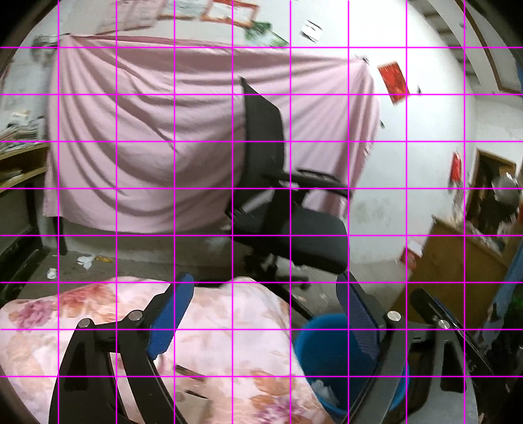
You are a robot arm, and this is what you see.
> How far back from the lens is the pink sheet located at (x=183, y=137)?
Somewhere near 81.8 cm.
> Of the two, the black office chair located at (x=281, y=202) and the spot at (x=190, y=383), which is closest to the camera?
The spot at (x=190, y=383), by the look of it.
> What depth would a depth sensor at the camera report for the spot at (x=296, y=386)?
The depth is 18.5 cm.
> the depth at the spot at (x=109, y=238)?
Roughly 92.7 cm from the viewpoint.
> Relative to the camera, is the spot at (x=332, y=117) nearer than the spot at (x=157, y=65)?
no
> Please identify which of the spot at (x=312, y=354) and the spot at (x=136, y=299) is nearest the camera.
The spot at (x=136, y=299) is the nearer one.
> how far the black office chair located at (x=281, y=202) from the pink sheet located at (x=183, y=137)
Straight line: 61.1 cm.
